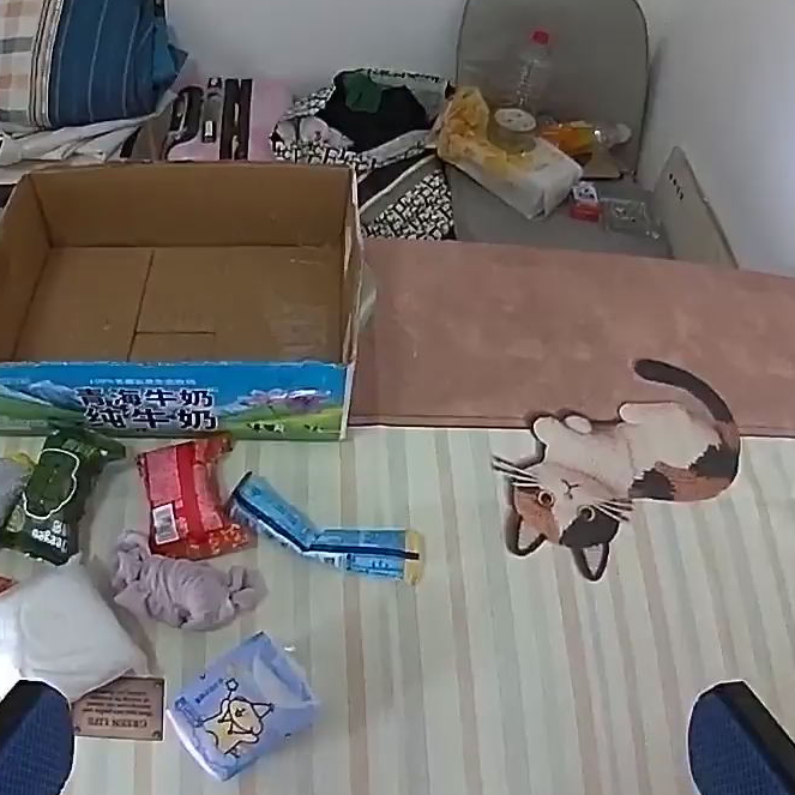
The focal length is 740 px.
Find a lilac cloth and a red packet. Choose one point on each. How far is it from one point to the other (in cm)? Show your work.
Lilac cloth: pixel (182, 594), depth ≈ 53.8 cm
Red packet: pixel (190, 523), depth ≈ 56.2 cm
Gap across the image ≈ 5.2 cm
Depth gap = 56.2 - 53.8 = 2.4 cm
Total distance = sqrt(gap across the image^2 + depth gap^2) = sqrt(5.2^2 + 2.4^2) = 5.7 cm
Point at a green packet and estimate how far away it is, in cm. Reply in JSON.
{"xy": [42, 523], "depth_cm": 54.3}
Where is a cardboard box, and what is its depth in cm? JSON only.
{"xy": [149, 301], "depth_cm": 69.3}
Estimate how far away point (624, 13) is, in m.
1.158
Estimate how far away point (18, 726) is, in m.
0.094
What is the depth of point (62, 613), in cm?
49.2
